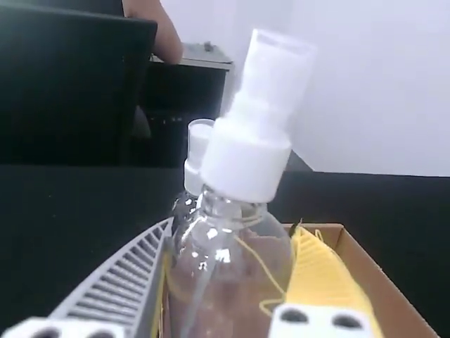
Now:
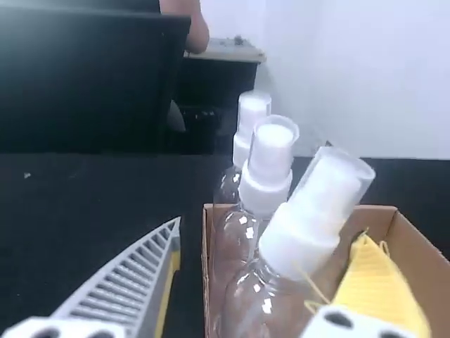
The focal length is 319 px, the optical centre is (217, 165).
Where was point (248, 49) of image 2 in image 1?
[218, 56]
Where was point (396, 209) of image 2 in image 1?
[342, 227]
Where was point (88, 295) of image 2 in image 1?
on the gripper
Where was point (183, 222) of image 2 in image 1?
hidden
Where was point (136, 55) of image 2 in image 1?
[99, 59]
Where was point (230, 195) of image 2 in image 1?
[182, 219]
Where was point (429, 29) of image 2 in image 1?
[386, 50]
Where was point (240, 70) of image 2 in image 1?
[209, 76]
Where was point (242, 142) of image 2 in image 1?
[192, 169]
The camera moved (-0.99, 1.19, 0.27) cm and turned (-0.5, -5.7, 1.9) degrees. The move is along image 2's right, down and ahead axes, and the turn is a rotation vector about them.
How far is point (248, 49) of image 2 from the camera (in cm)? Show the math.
Match in image 1: (218, 56)
Lens distortion: small
Without the rotation = (218, 56) rotated by (0.5, 5.7, -1.9) degrees = (246, 52)
Disparity in y = 52 − 49 = 3 px, too small to triangulate
Depth ≈ 141.6 cm
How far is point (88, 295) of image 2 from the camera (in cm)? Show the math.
Match in image 1: it moves with the camera, so can't triangulate
Depth ≈ 8.6 cm
